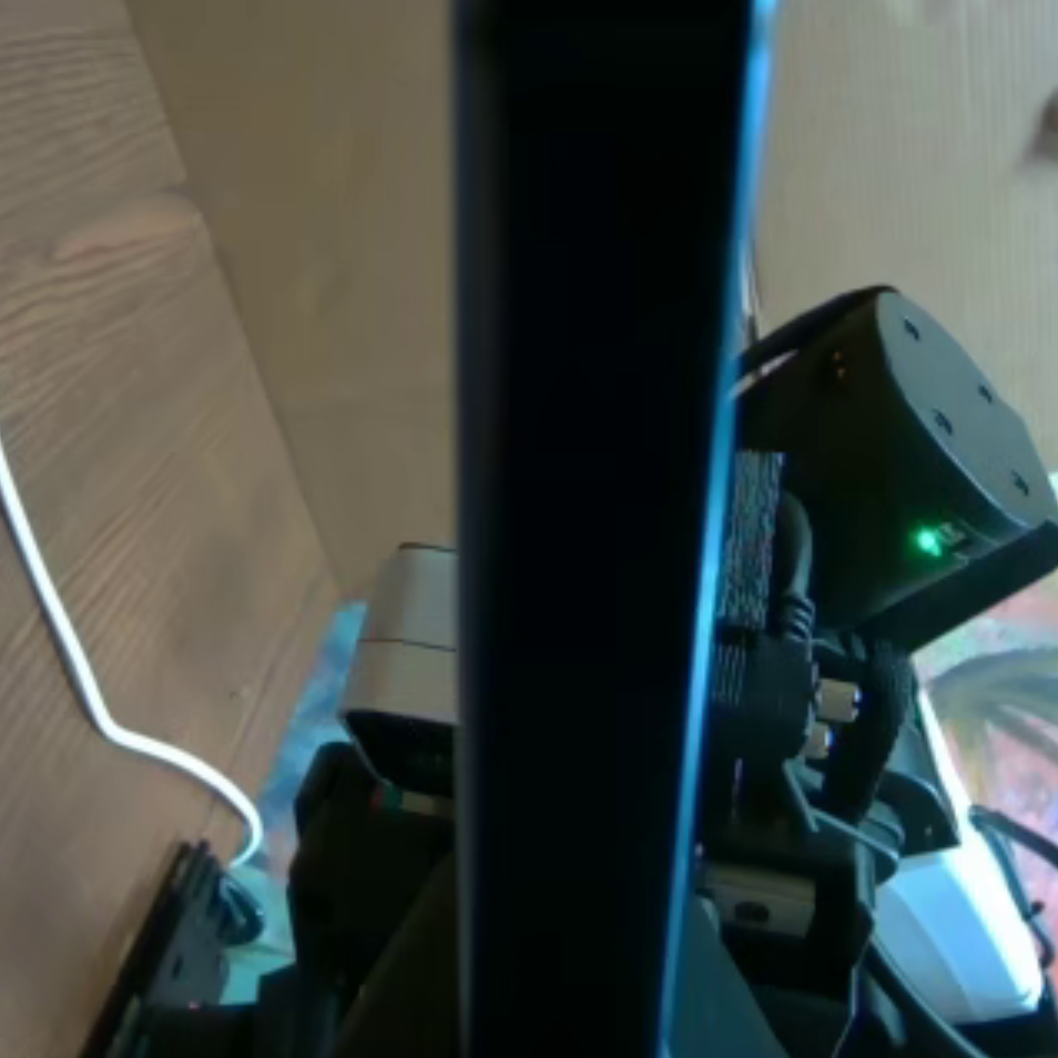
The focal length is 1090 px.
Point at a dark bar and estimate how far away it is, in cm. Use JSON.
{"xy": [610, 8], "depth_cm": 4.0}
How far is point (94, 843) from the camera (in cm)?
62.6
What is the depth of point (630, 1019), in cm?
6.0
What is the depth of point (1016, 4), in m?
0.814
